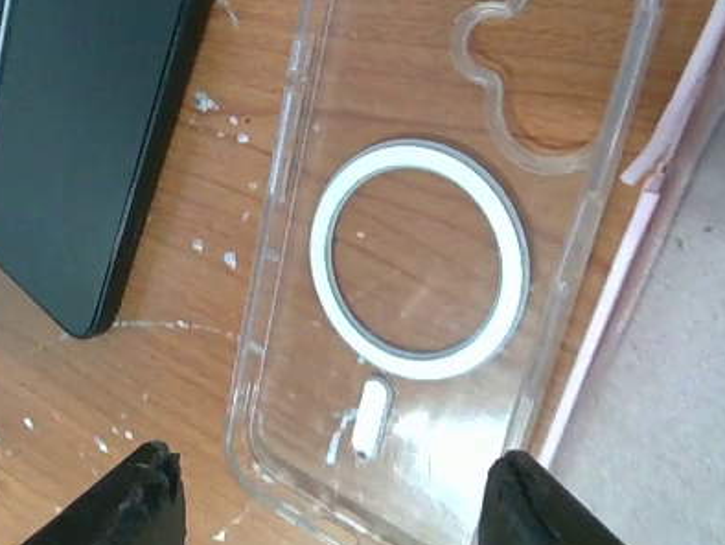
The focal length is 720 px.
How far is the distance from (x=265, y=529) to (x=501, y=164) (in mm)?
125

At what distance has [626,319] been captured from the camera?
5.71 inches

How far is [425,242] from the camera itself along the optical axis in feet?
0.547

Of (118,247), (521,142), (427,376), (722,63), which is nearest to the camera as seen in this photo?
(722,63)

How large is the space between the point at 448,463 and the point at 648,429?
0.049 meters

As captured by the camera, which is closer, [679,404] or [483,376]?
[679,404]

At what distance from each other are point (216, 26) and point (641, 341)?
0.129 m

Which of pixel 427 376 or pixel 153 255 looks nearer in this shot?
pixel 427 376

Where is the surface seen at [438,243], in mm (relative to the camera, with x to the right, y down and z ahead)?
(17, -7, 165)

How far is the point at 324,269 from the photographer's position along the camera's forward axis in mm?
181

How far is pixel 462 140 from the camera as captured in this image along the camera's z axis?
0.518ft

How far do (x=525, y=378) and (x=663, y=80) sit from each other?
0.068 metres

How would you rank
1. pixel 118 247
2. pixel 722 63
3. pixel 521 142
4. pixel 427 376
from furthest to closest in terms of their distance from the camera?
pixel 118 247 → pixel 427 376 → pixel 521 142 → pixel 722 63

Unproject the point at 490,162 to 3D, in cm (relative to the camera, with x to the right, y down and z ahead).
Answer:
(2.7, -2.4, 15.6)

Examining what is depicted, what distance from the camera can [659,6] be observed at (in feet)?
0.437

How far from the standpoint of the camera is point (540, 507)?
0.263 ft

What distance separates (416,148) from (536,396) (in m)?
0.061

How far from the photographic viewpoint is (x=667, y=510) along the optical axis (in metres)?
0.145

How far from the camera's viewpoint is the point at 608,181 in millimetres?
144

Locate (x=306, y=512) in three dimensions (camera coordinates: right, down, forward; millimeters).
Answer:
(-16, 65, 200)

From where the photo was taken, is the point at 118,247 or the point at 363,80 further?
the point at 118,247

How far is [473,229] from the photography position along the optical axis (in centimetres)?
16.0

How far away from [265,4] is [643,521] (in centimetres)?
14.5
